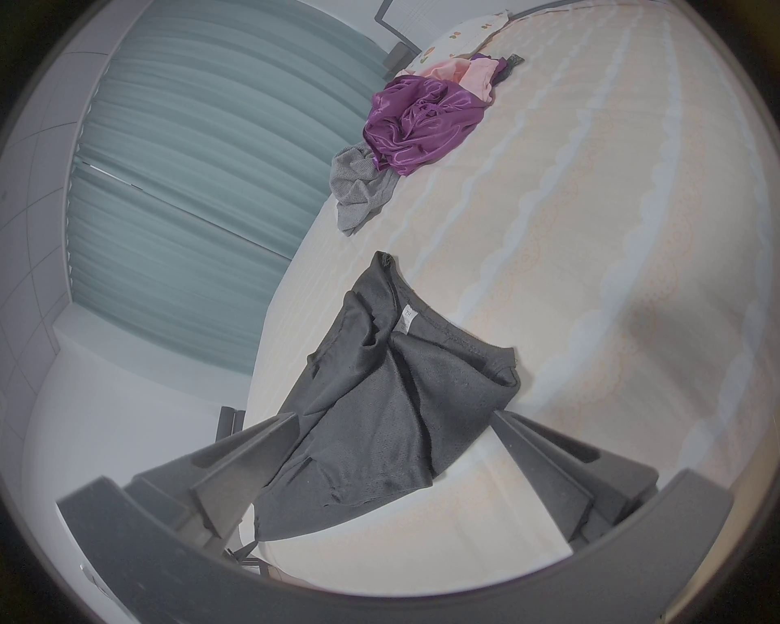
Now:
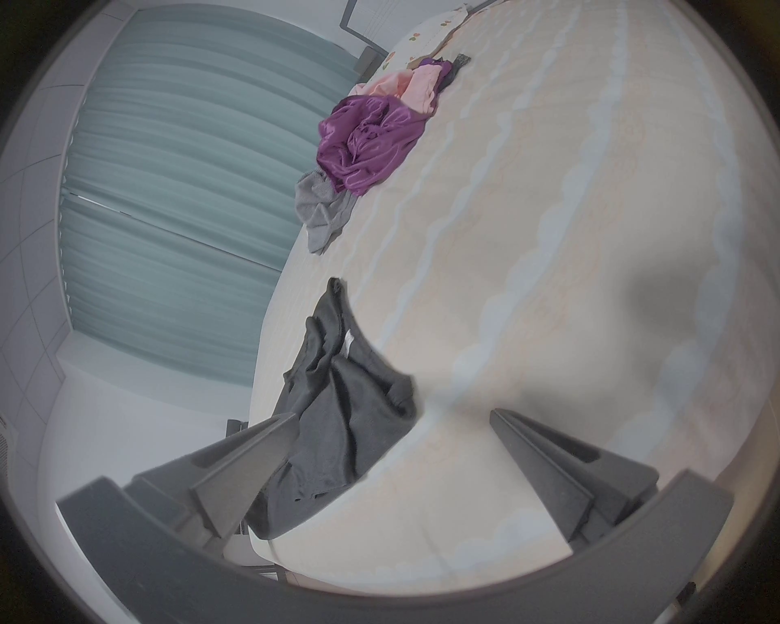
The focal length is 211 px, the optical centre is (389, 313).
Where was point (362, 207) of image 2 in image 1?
[410, 185]
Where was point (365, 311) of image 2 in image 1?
[430, 284]
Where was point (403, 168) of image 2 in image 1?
[463, 148]
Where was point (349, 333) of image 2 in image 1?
[408, 308]
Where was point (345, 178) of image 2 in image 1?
[393, 154]
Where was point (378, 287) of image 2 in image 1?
[448, 259]
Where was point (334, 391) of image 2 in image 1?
[395, 372]
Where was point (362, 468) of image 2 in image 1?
[442, 464]
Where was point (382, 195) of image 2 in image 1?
[439, 172]
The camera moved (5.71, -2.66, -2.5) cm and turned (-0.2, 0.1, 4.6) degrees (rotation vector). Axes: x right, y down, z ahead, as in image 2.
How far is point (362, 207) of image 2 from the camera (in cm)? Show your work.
Same point in image 1: (410, 185)
Lens distortion: too large to triangulate
Depth ~ 30.7 cm
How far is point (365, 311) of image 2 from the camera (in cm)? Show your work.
Same point in image 1: (430, 284)
Lens distortion: small
Corrected for the turn = (430, 284) rotated by (0.2, -0.1, -4.6) degrees = (427, 280)
Shift in x = 427 - 365 = 62 px
Pixels from centre = 427 - 389 = 38 px
Depth = (focal length * move right - pixels from centre * move ahead) / shift = (211 * 5.71 - 38 * (-2.5)) / 62 = (1204.81 - (-95)) / 62 = 1299.81 / 62 = 21.0 cm
